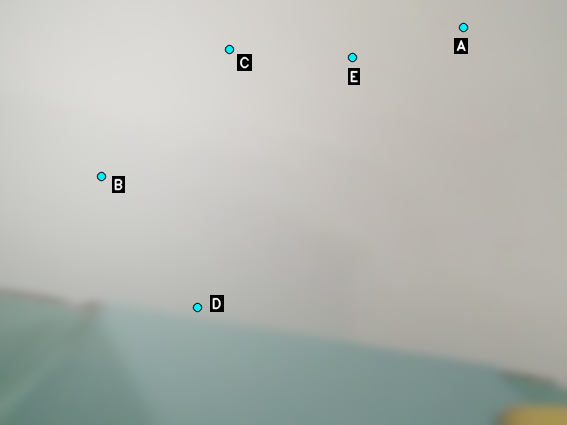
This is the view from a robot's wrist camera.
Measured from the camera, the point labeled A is 0.435 meters away.
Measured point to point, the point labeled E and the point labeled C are 0.081 meters apart.
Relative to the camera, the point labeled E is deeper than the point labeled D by 0.090 meters.
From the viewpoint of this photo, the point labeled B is 0.235 meters away.
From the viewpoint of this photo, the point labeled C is 0.288 meters away.
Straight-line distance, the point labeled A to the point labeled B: 0.275 meters.
